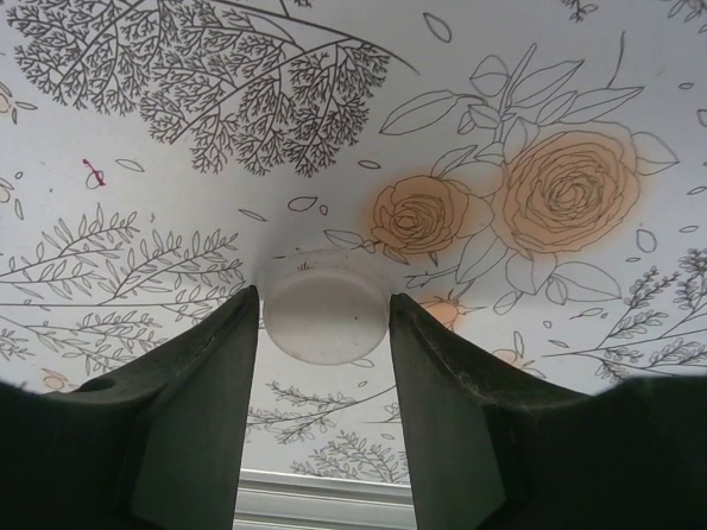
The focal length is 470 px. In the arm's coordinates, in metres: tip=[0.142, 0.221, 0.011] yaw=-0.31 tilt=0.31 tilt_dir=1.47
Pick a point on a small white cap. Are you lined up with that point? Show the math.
Small white cap: pixel (327, 314)
Going straight down, the gripper lands at: (323, 303)
Error right in the picture ≈ 0.002 m
Error up in the picture ≈ 0.000 m
Picture right, in the arm's axes = (cos(yaw), sin(yaw)) = (cos(-0.31), sin(-0.31)) = (0.952, -0.305)
Picture up, in the arm's axes = (-sin(yaw), cos(yaw)) = (0.305, 0.952)
Move = error right · picture right + error up · picture up = 0.002 · (0.952, -0.305) + 0.000 · (0.305, 0.952) = (0.002, -0.001) m
Target = tip + move = (0.142, 0.221) + (0.002, -0.001) = (0.144, 0.220) m
Distance to move = √(0.002² + (-0.001)²) = 0.002 m
Lined up (within 0.02 m)? 0.002 < 0.02, so yes
